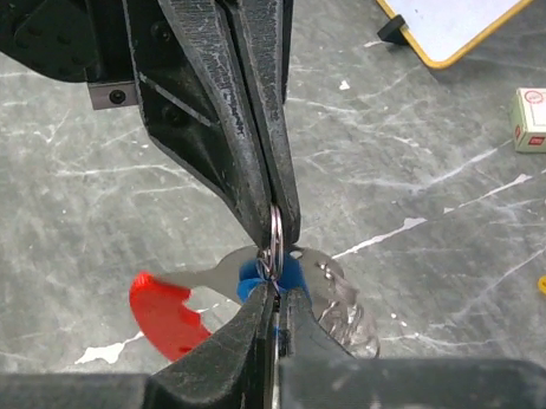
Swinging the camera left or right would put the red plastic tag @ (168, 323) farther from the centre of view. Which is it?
right

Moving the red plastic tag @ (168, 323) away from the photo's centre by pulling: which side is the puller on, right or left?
left

